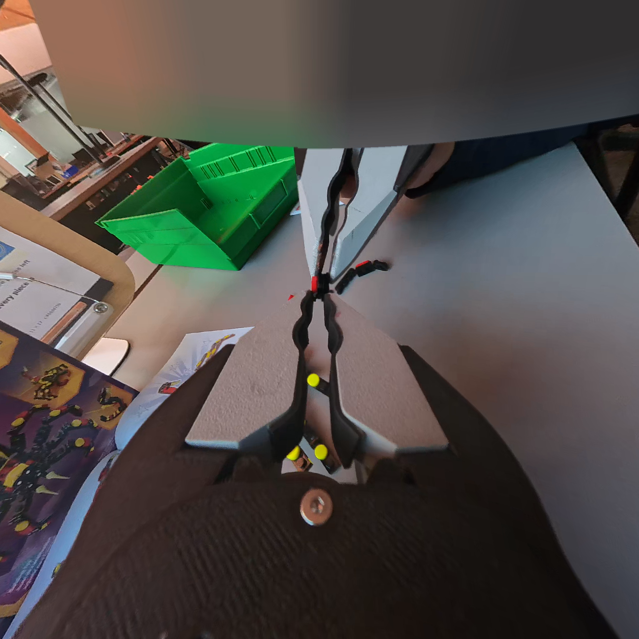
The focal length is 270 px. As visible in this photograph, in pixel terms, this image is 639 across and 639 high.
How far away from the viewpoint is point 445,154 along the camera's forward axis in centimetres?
20.8

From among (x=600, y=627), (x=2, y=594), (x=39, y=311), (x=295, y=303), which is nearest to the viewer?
(x=600, y=627)

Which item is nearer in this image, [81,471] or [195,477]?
[195,477]

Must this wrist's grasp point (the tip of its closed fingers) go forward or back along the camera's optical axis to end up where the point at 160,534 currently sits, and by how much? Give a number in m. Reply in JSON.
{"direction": "back", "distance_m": 0.106}

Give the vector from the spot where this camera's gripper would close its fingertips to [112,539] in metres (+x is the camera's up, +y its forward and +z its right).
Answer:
(-0.055, -0.103, -0.037)

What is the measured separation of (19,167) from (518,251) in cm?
761.8

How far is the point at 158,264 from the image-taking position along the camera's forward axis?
50.3 cm

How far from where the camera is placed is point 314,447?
0.560ft

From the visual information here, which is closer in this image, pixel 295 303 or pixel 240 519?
pixel 240 519

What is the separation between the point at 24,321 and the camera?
0.836 ft

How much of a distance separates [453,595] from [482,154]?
0.324 metres

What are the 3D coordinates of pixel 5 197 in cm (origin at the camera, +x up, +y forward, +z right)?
(12.7, 28.1, -32.9)

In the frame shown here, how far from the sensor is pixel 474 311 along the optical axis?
0.190 metres

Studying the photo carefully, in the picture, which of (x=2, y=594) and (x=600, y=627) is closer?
(x=600, y=627)

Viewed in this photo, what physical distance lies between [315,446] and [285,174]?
1.152 ft

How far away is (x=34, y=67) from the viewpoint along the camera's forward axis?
4572mm

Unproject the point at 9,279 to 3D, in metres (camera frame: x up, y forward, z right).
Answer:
(0.038, 0.252, -0.291)

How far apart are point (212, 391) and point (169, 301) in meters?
0.367

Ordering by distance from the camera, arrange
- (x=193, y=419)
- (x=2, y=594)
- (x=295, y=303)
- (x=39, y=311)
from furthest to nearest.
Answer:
(x=39, y=311), (x=2, y=594), (x=295, y=303), (x=193, y=419)

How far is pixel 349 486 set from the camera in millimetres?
53

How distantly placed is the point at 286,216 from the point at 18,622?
450mm

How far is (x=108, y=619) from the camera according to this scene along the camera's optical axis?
0.125 feet

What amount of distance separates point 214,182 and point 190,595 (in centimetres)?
61.1

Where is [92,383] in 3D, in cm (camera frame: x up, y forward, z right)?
(-5.4, 22.8, -19.3)

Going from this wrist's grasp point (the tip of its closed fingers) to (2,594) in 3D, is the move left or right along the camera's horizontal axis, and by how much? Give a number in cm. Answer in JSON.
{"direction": "left", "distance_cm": 20.8}

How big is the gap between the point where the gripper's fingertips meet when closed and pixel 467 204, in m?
0.206

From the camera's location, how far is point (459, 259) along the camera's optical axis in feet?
0.735
